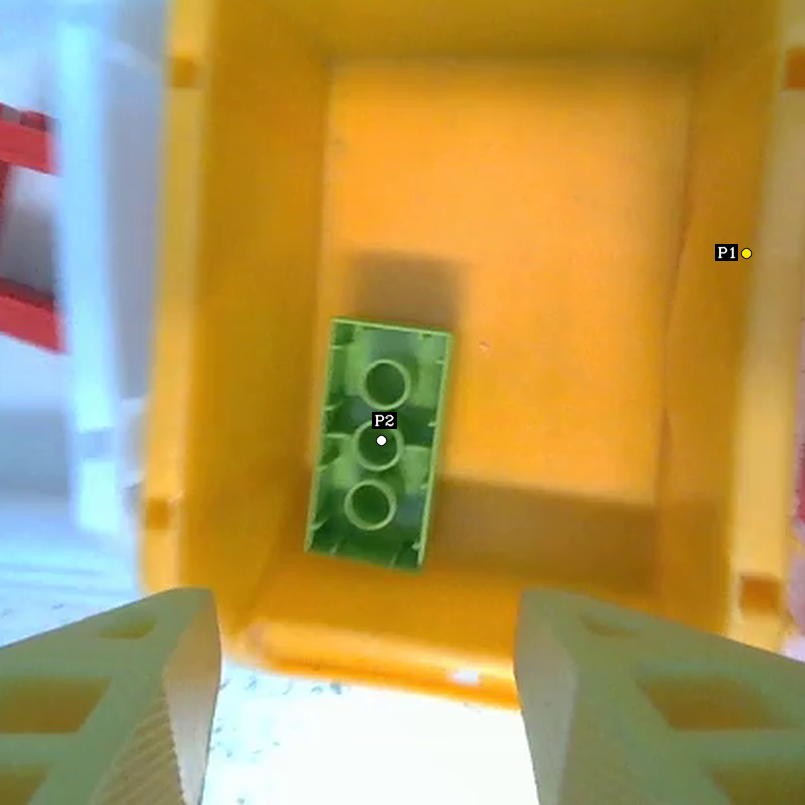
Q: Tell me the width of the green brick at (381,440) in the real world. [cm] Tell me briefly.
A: Width-wise, the green brick at (381,440) comes in at 3.1 cm.
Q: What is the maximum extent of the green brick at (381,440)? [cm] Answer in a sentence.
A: The longest side of the green brick at (381,440) is approximately 6.3 cm.
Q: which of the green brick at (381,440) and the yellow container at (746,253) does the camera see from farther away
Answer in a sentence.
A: Of the pair the green brick at (381,440) and the yellow container at (746,253), the one farther out is the green brick.
